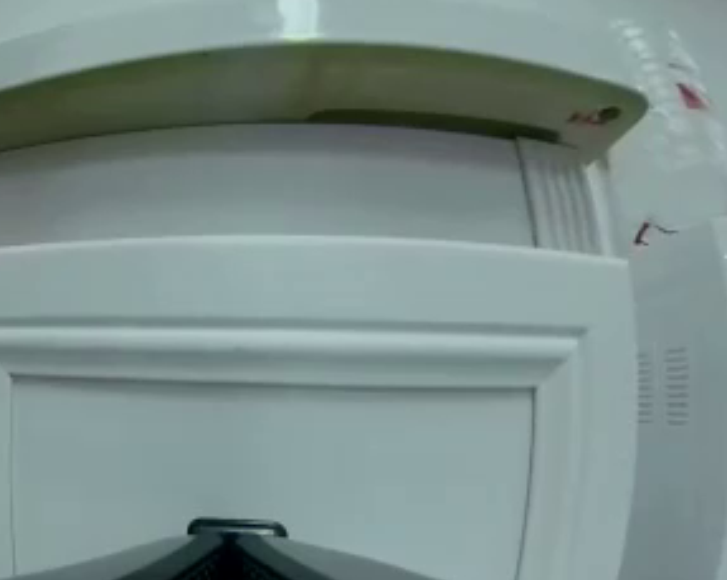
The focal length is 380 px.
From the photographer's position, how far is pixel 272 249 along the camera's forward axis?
0.125 metres

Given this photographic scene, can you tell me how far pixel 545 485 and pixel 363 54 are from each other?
0.203 m

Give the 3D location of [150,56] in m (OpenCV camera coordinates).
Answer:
(-0.094, -0.119, 0.157)

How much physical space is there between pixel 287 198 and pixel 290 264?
0.296 ft

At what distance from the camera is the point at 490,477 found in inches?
5.28

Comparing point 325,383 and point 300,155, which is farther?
point 300,155

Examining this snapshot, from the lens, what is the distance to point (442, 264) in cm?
13.9

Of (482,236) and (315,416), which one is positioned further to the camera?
(482,236)

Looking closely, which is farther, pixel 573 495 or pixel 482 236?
pixel 482 236

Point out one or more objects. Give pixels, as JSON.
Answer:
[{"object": "handle", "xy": [241, 528]}]

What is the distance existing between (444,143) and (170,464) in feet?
0.722

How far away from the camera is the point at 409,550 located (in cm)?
12.1

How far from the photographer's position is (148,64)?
0.160 metres

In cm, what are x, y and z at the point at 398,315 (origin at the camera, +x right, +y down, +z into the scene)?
(1.2, 0.8, 13.1)

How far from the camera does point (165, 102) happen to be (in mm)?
186

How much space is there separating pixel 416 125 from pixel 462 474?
19.0 cm

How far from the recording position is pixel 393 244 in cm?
13.6

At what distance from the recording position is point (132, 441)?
0.105 m
